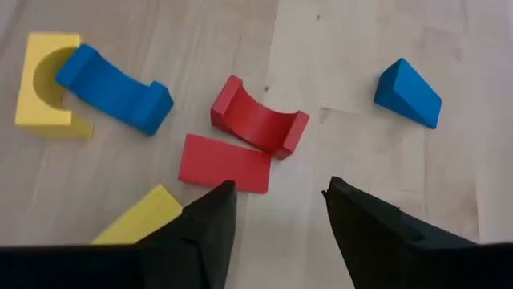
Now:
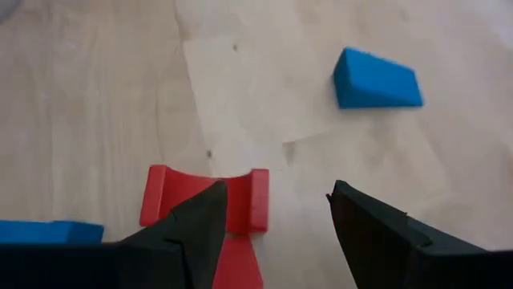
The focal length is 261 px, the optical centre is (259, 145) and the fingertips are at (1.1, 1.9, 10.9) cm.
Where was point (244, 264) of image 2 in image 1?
[262, 171]
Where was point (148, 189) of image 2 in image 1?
[224, 90]
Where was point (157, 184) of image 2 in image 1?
[229, 89]
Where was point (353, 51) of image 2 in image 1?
[406, 64]
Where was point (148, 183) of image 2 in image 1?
[225, 86]
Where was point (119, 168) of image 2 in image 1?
[198, 66]
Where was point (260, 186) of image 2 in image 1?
[300, 123]
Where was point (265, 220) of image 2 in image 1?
[294, 146]
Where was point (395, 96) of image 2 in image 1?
[419, 113]
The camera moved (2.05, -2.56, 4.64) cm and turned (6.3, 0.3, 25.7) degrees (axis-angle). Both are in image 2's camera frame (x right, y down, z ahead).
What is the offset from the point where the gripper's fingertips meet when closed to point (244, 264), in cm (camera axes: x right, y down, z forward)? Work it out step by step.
In image 1: (262, 171)
Lens distortion: small
With the camera's turn undone = (262, 171) rotated by (-6.3, -0.3, -25.7) degrees = (278, 196)
Shift in y = 196 - 264 = -68 px
Pixels from centre = 196 - 145 = 51 px
Depth = (focal length * move down - pixels from centre * move ahead) / shift = (261 * (-2.56) - 51 * 4.64) / (-68) = (-668.16 - 236.64) / (-68) = -904.8 / (-68) = 13.3 cm
Right of the camera = (x - centre x) * depth / focal length = (244 - 259) * 13.3 / 261 = -0.8 cm
Down from the camera = (y - centre y) * depth / focal length = (264 - 145) * 13.3 / 261 = 6.1 cm
From the fingertips = (right, down, depth) - fingertips = (-0.8, 6.1, 13.3) - (1.1, 1.9, 10.9) = (-1.9, 4.2, 2.4) cm
Between the fingers? no
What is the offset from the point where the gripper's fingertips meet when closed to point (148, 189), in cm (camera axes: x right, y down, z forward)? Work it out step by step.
In image 1: (224, 90)
Lens distortion: small
With the camera's turn undone = (224, 90) rotated by (-6.3, -0.3, -25.7) degrees = (209, 139)
Shift in x = 209 - 148 = 61 px
Pixels from centre = 209 - 259 = -50 px
Depth = (focal length * move right - pixels from centre * move ahead) / shift = (261 * 2.05 - (-50) * 4.64) / 61 = (535.05 - (-232)) / 61 = 767.05 / 61 = 12.6 cm
Right of the camera = (x - centre x) * depth / focal length = (148 - 259) * 12.6 / 261 = -5.4 cm
Down from the camera = (y - centre y) * depth / focal length = (189 - 145) * 12.6 / 261 = 2.1 cm
From the fingertips = (right, down, depth) - fingertips = (-5.4, 2.1, 12.6) - (1.1, 1.9, 10.9) = (-6.5, 0.2, 1.7) cm
Between the fingers? no
